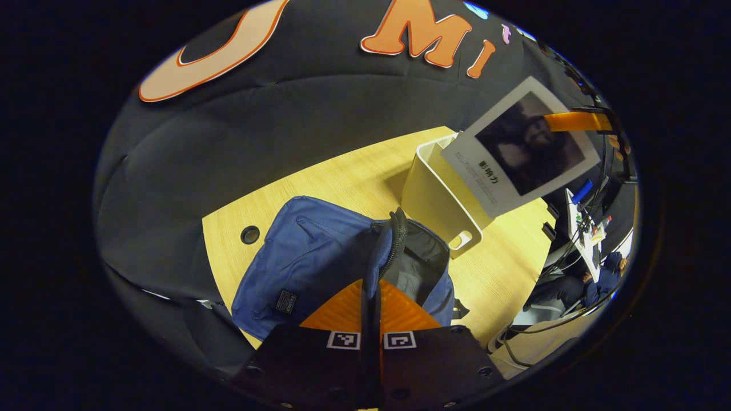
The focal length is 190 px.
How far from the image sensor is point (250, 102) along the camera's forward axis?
0.799 feet

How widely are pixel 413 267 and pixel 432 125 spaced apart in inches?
29.38

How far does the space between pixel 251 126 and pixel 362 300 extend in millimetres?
403

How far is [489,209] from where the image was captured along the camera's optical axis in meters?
0.300

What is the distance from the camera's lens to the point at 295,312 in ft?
0.758

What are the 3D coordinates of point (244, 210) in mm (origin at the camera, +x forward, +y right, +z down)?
(446, -344, 7)

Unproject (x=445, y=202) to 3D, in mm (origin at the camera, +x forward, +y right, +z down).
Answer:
(346, 166, -15)

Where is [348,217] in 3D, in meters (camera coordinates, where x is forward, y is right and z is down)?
(0.345, -0.029, 0.019)

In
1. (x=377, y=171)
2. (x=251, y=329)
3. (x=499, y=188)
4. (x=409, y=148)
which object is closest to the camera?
(x=251, y=329)

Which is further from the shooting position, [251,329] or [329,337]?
[251,329]

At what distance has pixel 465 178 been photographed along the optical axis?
1.049 feet

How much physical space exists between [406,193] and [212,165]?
48.4 cm

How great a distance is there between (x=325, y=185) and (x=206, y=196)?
1.163ft

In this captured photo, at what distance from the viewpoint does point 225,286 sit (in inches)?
12.49

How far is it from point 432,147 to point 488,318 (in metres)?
0.511

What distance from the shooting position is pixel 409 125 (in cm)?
64.7

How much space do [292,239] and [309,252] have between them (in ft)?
0.134

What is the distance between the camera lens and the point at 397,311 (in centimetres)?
9.0

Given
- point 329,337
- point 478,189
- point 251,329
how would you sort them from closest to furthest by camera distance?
1. point 329,337
2. point 251,329
3. point 478,189

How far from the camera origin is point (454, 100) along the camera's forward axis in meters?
0.613

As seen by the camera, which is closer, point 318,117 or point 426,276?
point 426,276

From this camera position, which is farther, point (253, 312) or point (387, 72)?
point (387, 72)

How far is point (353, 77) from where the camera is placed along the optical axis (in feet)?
1.047
